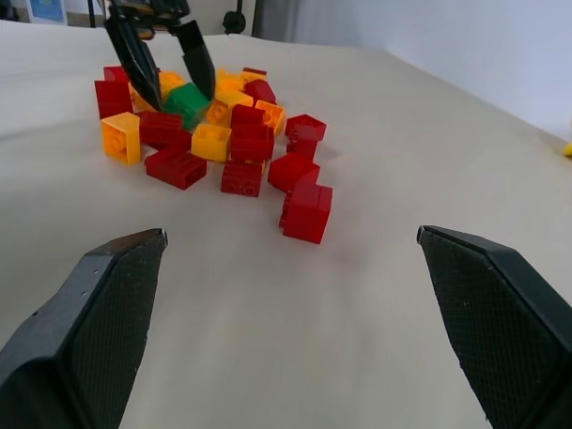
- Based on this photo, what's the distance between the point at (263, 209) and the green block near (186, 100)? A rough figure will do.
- 14cm
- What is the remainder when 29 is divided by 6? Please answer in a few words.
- The remainder is five
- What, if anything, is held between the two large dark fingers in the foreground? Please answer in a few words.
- Nothing; they are empty
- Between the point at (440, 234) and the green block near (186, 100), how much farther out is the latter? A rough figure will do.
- 24cm
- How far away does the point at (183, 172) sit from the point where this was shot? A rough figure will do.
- 28cm
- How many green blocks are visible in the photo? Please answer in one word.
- One
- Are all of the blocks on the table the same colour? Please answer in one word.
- No
